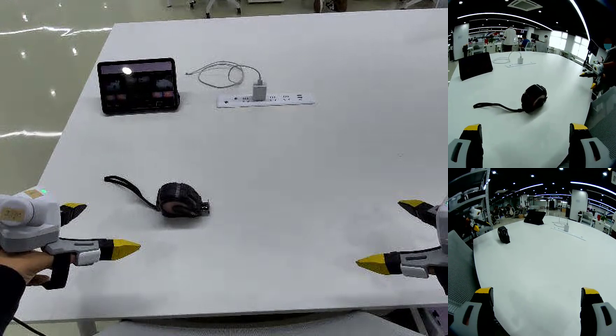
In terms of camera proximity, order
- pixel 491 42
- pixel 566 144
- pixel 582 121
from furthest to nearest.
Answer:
pixel 491 42 → pixel 582 121 → pixel 566 144

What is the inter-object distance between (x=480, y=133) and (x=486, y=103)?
0.582 feet

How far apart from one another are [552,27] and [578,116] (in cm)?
684.7

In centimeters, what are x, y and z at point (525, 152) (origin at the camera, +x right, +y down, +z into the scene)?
(-1.3, 17.3, 12.9)

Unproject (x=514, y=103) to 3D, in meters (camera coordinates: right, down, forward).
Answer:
(-0.065, 0.072, 0.263)

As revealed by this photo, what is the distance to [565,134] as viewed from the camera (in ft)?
0.606

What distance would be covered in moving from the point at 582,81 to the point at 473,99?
83.9 centimetres

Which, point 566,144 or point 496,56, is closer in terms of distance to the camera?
point 566,144

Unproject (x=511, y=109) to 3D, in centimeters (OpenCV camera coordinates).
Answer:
(-6.7, 8.3, 22.7)

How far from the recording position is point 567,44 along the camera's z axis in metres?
4.804

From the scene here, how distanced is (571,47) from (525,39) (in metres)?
3.750

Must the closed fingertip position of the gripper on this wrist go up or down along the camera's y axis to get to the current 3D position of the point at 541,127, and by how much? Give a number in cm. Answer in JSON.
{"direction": "down", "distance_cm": 6.7}

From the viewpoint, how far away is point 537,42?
60.74 inches

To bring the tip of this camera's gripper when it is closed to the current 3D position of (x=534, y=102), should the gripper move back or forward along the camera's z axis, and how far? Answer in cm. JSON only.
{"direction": "forward", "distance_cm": 10.0}

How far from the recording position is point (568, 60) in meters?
1.519

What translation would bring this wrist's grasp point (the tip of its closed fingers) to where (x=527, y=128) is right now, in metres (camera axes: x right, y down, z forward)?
(-0.010, 0.064, 0.082)

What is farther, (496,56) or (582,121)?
(496,56)

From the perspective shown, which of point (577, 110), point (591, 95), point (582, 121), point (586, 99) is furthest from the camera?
point (591, 95)

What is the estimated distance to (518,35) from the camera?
3.536 m

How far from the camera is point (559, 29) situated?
182.10 inches

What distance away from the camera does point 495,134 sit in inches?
5.92

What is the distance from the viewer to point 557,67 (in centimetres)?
77.2

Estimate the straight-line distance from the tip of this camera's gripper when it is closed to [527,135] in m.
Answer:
0.099

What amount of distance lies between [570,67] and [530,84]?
80.7 cm

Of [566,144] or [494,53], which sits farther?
[494,53]

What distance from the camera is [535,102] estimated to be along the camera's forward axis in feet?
0.700

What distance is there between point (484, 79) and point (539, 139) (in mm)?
383
